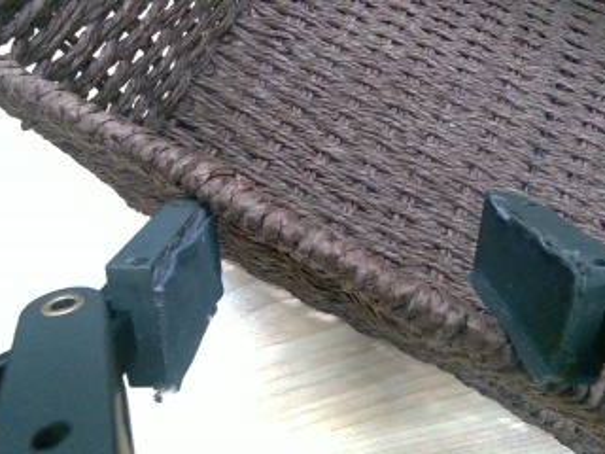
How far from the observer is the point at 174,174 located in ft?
0.31

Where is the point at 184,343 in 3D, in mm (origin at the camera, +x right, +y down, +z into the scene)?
(-24, 23, 84)

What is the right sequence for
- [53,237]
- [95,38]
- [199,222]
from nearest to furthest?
[199,222]
[95,38]
[53,237]

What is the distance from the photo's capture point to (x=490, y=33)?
24.0cm

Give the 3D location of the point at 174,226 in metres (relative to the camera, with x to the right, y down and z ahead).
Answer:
(-0.026, 0.000, 0.085)

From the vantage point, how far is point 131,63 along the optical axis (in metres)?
0.19

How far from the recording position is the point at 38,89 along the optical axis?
0.320ft

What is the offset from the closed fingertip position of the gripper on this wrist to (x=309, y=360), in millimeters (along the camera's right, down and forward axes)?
(-12, 60, 79)

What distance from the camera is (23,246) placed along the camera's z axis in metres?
0.21

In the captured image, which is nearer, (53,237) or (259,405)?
(259,405)

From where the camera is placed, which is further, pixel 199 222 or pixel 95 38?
pixel 95 38

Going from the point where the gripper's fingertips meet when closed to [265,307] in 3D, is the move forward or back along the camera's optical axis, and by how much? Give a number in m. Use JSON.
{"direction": "forward", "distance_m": 0.087}

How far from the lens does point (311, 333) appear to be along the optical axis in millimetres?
193

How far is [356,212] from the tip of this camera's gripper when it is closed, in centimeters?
10.0

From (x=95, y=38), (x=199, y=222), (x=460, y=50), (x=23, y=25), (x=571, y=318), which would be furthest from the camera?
(x=460, y=50)

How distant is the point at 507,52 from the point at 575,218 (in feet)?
0.35

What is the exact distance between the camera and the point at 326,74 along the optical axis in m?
0.23

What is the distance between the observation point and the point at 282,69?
0.24m

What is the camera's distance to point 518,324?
0.08 m

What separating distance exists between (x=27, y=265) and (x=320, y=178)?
151 millimetres

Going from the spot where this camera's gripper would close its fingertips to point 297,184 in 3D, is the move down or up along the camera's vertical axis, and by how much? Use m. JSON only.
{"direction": "up", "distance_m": 0.024}

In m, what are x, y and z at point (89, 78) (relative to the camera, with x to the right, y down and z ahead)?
(-0.086, -0.060, 0.170)

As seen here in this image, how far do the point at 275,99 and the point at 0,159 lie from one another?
14.8 centimetres

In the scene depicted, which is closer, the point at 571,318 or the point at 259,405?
the point at 571,318

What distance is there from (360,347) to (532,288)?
0.12m

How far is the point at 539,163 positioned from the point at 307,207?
0.13 metres

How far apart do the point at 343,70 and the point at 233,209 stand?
173 mm
